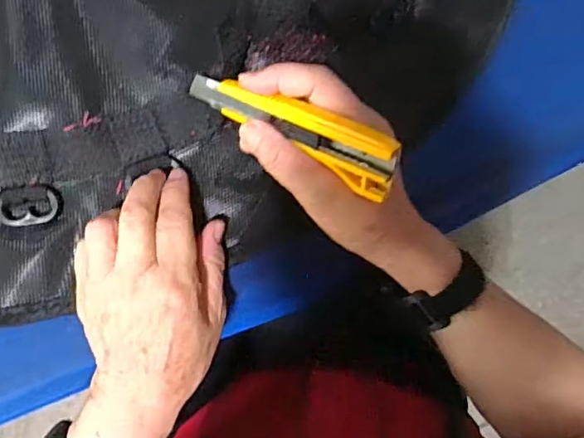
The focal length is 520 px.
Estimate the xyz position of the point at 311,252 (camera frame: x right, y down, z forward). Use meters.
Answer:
(0.017, 0.030, 0.459)

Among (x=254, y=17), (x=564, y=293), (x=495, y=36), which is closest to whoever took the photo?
(x=254, y=17)

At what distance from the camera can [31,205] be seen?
353 millimetres

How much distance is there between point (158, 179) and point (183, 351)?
0.115m

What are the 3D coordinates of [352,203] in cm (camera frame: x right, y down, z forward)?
(3.7, -1.0, 32.2)

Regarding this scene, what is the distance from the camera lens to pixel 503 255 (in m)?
1.189

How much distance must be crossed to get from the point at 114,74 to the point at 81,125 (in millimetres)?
43

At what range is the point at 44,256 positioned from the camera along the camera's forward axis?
1.168 feet

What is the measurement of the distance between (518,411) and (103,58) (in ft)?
1.279

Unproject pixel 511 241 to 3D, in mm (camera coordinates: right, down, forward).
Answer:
(508, 53, 1200)

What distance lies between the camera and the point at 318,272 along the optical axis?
460 millimetres

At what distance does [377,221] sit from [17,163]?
0.246m

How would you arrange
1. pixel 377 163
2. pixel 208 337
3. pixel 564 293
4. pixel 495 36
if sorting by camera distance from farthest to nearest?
pixel 564 293, pixel 495 36, pixel 208 337, pixel 377 163

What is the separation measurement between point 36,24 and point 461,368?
39.6 cm

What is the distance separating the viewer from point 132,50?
0.363m

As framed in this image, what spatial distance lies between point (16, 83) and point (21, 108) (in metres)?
0.018

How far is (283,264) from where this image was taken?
459 mm

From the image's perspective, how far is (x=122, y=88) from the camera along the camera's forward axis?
1.188ft

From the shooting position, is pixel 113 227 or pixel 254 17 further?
pixel 254 17

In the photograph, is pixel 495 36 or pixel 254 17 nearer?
pixel 254 17

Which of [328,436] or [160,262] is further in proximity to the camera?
[328,436]

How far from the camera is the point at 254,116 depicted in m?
0.335

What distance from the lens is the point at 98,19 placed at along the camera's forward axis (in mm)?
360
